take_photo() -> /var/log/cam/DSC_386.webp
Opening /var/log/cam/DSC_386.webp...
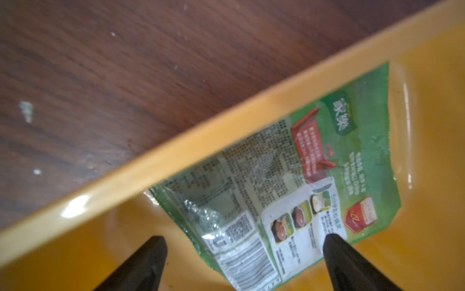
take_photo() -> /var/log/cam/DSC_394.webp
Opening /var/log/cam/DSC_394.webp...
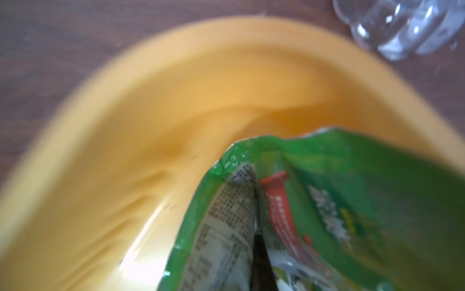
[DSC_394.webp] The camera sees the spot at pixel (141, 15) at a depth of 9.2 cm.
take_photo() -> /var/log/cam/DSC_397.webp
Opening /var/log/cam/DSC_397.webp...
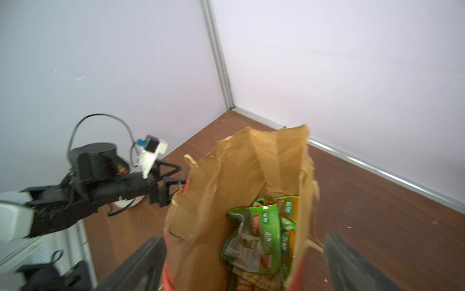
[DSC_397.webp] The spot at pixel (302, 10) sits 40.1 cm from the camera.
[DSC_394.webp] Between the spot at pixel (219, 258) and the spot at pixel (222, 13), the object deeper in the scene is the spot at pixel (222, 13).
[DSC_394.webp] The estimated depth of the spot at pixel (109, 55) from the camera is 9.2 cm.
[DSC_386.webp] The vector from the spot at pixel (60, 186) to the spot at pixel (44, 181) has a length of 0.7 cm.
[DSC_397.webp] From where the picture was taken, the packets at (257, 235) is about 38.6 cm away.
